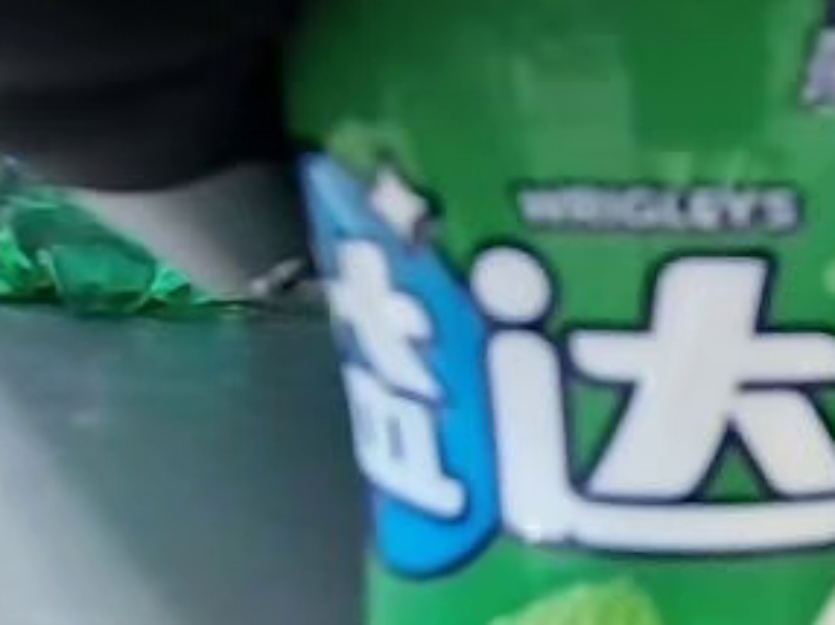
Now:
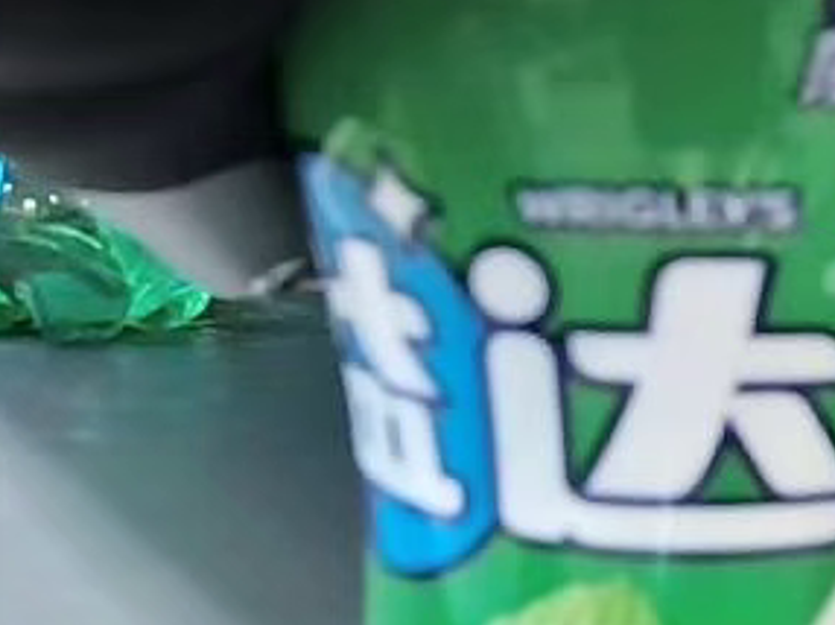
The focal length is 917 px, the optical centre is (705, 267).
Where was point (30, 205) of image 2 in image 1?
hidden
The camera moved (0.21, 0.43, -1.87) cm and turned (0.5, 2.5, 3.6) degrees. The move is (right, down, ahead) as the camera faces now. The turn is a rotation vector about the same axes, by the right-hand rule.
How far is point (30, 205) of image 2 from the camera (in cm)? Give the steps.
Same point in image 1: hidden, so can't triangulate
Depth by eye ≈ 28.0 cm
